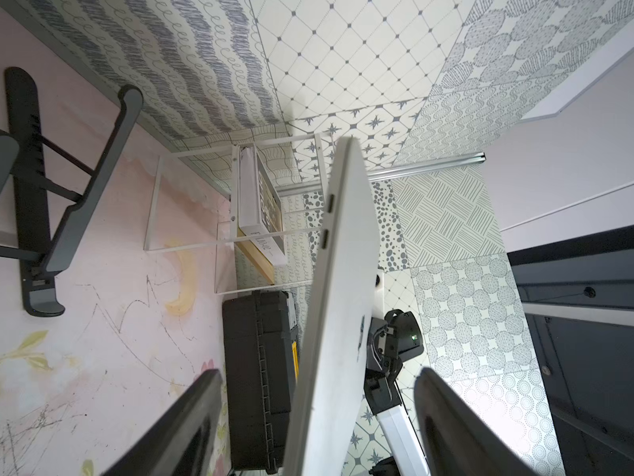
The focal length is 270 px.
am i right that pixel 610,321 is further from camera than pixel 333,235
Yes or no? yes
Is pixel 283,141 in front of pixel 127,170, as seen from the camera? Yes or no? no
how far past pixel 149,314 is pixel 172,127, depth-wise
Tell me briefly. About 11.9 cm further away.
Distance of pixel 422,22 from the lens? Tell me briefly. I'd say 42.4 cm.
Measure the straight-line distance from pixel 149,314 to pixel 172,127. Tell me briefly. It's about 37.1 cm.
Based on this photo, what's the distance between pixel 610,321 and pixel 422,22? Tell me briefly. They're about 226.2 cm apart.
